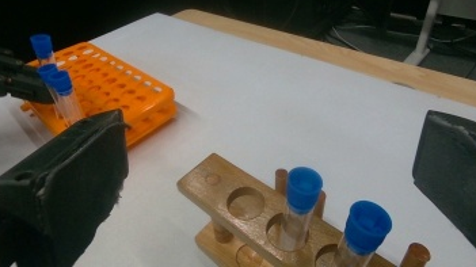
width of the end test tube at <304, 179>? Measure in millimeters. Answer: 13
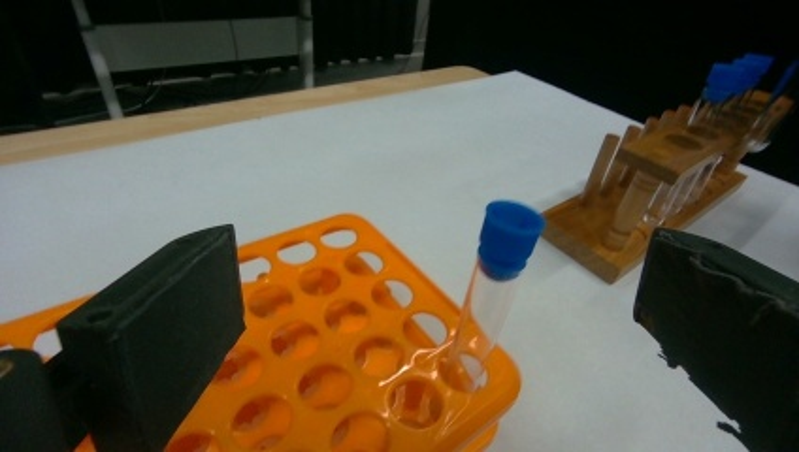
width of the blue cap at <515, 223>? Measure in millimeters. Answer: 14
